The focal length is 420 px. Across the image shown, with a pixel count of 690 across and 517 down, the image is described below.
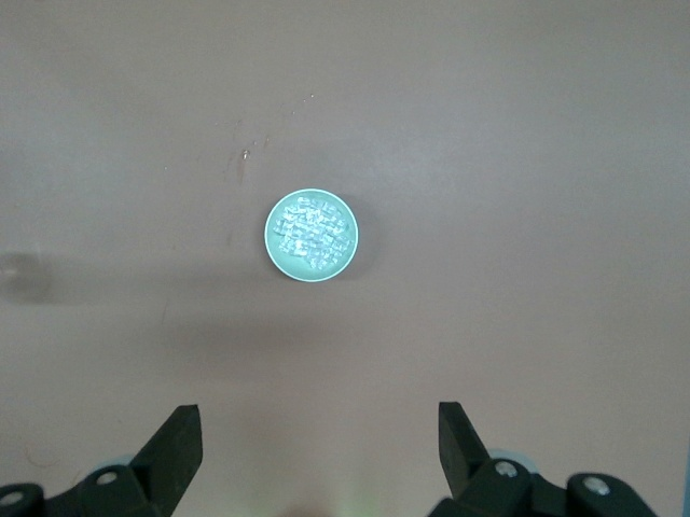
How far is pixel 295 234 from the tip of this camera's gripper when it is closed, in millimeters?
481

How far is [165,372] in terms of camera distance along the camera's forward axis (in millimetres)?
677

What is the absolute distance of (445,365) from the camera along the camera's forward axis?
0.69 m

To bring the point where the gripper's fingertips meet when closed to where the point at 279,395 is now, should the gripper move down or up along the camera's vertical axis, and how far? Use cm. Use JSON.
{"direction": "down", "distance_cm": 16.4}

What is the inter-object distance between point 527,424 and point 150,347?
0.64m

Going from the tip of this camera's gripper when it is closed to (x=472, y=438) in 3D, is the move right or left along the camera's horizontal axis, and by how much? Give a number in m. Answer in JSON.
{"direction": "right", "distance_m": 0.047}

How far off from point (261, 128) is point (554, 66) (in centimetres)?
45.6

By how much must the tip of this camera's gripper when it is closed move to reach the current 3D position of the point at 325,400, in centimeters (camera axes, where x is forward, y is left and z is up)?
(52.7, 2.6, -17.2)

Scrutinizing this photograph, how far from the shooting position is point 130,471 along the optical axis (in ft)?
0.34

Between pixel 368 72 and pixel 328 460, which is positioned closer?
pixel 368 72

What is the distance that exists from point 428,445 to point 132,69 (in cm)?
76.0

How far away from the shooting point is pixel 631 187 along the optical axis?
2.153ft

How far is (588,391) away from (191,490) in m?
0.69

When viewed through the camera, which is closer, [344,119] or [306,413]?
[344,119]

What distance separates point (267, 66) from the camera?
2.034ft

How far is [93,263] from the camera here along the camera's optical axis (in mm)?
652

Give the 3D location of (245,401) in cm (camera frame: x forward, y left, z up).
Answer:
(68.7, 16.9, -23.3)

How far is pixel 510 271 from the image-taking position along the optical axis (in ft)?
2.20

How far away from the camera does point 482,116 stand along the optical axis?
0.64m

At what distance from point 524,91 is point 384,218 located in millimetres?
288

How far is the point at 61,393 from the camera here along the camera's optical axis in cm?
67.8

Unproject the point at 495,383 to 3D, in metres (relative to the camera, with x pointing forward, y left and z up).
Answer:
(0.694, -0.247, -0.207)

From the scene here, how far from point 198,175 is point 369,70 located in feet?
0.99

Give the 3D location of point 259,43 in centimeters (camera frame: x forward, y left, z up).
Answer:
(61.5, 13.1, 32.2)
